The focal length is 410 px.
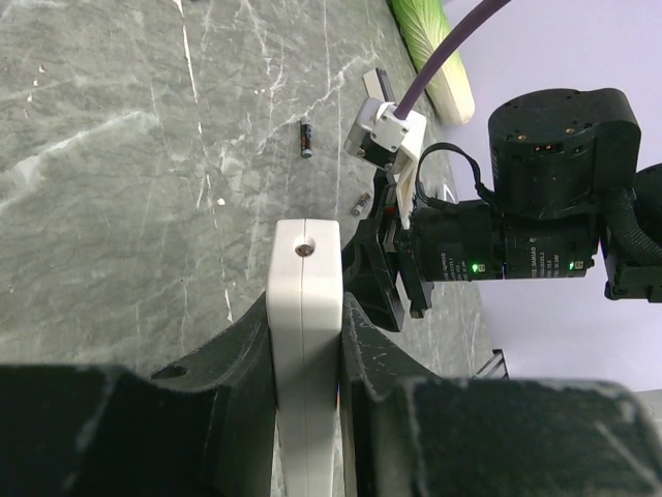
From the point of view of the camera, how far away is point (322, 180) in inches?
16.28

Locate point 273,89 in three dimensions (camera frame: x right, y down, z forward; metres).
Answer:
(-0.053, -0.152, 0.381)

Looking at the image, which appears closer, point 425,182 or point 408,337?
point 408,337

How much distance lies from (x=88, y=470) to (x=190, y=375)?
4.1cm

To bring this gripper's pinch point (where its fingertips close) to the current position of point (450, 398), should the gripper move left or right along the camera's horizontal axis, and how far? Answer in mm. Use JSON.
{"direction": "right", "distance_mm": 16}

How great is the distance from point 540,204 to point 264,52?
28.8 cm

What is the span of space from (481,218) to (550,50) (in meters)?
0.642

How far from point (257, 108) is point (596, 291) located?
0.655 metres

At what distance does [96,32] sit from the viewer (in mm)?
247

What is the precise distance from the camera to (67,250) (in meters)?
0.208

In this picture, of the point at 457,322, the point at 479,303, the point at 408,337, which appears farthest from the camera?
the point at 479,303

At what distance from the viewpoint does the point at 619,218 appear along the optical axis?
0.224 m

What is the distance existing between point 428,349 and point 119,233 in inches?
16.36

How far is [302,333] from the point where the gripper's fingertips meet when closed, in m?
0.041

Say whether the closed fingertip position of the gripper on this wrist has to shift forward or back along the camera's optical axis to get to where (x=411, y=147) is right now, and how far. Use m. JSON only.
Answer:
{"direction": "forward", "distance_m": 0.085}

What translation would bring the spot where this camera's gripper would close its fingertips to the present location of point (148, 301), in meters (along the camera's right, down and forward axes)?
(-0.101, 0.012, 0.089)

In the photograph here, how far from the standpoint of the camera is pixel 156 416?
0.045m

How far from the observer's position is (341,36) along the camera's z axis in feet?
1.719

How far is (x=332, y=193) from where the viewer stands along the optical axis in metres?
0.425

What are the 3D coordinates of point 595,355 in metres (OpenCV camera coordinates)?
(0.463, 0.182, 0.699)

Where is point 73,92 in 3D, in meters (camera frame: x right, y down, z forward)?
(-0.146, -0.090, 0.228)

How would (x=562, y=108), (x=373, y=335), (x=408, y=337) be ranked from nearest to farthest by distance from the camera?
(x=373, y=335)
(x=562, y=108)
(x=408, y=337)

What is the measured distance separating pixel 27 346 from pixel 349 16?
1.802 feet

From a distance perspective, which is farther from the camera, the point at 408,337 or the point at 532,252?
the point at 408,337

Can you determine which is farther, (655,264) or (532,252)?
(532,252)

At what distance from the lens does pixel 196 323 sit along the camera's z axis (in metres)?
0.261

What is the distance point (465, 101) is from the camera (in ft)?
2.447
